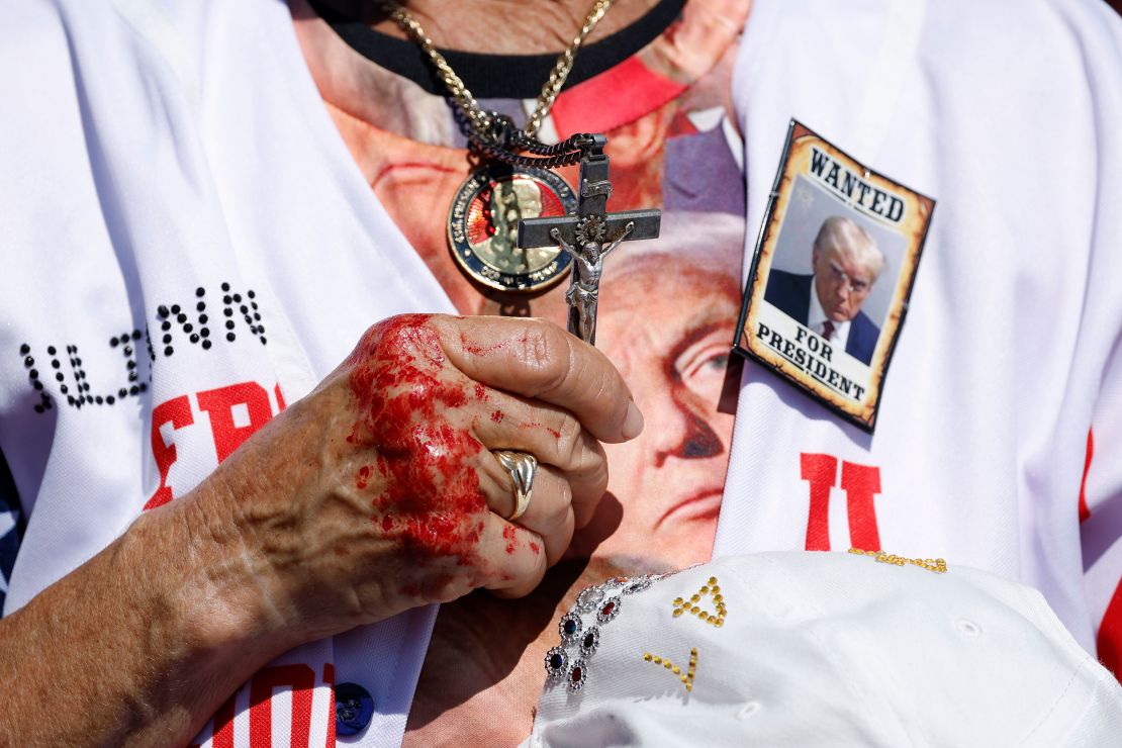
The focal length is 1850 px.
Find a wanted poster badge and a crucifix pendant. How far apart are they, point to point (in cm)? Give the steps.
Wanted poster badge: pixel (833, 275), depth ≈ 58.5 cm
Crucifix pendant: pixel (589, 236), depth ≈ 54.8 cm
Gap across the image ≈ 7.8 cm
Depth gap = 58.5 − 54.8 = 3.7 cm
Straight-line distance = √(gap across the image² + depth gap²) = √(7.8² + 3.7²) = 8.6 cm
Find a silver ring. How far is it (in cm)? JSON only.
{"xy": [519, 478], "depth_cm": 50.9}
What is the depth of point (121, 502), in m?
0.549
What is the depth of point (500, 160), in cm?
60.5
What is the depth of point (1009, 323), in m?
0.591
